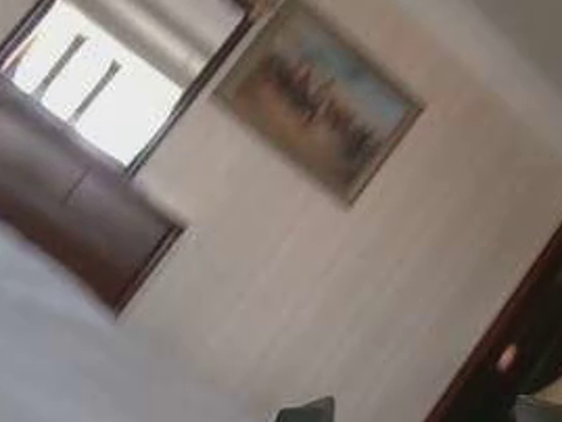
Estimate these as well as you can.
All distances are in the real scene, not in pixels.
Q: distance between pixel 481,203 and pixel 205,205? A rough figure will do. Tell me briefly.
Best guess: 1.3 m.
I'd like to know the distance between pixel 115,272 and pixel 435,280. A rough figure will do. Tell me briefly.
Looks like 1.6 m.
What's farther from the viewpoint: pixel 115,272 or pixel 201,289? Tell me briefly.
Pixel 201,289 is the more distant one.
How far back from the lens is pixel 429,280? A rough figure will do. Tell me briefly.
About 3.8 m.
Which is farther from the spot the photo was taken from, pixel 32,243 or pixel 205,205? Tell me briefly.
Pixel 205,205 is further away.
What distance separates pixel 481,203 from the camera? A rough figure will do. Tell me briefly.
3.9 m, roughly.
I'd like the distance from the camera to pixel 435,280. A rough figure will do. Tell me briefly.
It's 3.9 m away.
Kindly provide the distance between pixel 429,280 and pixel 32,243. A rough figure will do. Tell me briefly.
About 1.8 m apart.
